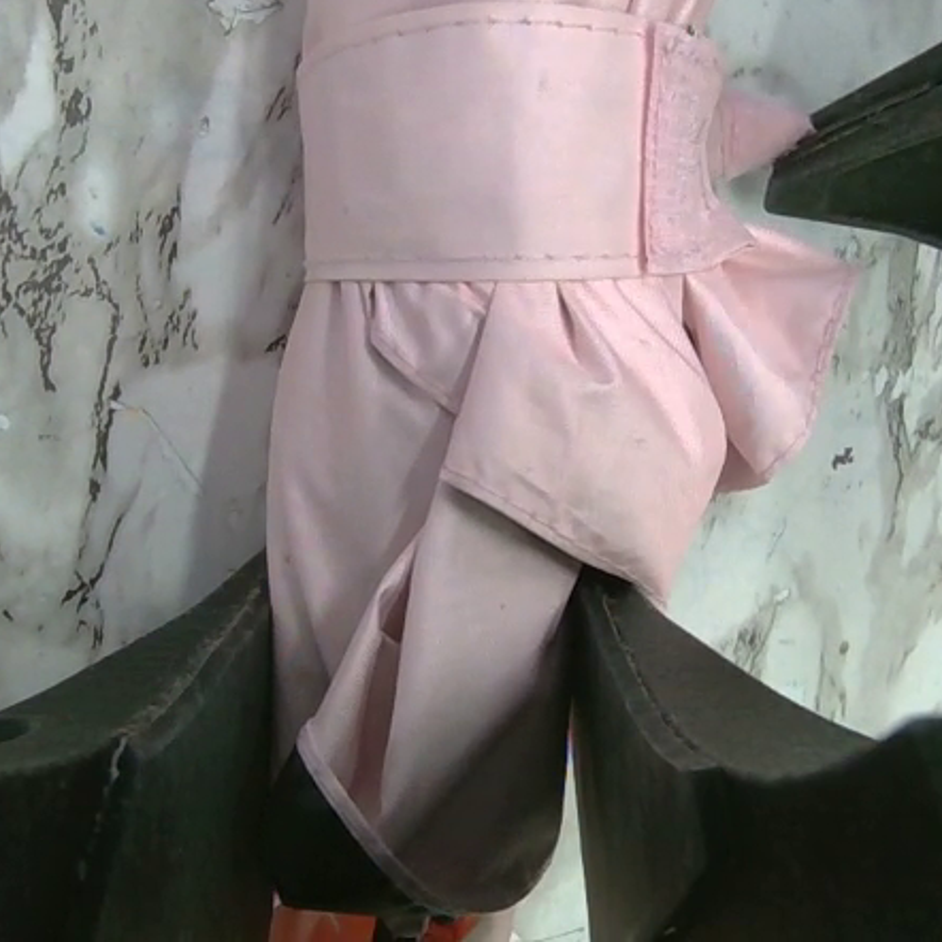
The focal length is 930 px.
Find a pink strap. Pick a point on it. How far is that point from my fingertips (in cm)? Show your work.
Where the fingertips would meet: pixel (430, 558), depth ≈ 14.9 cm
Pink strap: pixel (501, 143), depth ≈ 9.8 cm
Ahead = object depth − fingertip depth = 9.8 − 14.9 = -5.1 cm
Right of the fingertips ≈ 1.0 cm
Down from the fingertips ≈ -5.0 cm
Distance = √(ahead² + right² + down²) = √((-5.1)² + 1.0² + (-5.0)²) = 7.2 cm
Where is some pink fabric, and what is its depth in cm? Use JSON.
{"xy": [501, 455], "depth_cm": 9.9}
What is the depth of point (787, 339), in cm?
13.6
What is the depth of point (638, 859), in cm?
8.1
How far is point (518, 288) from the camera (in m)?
0.099
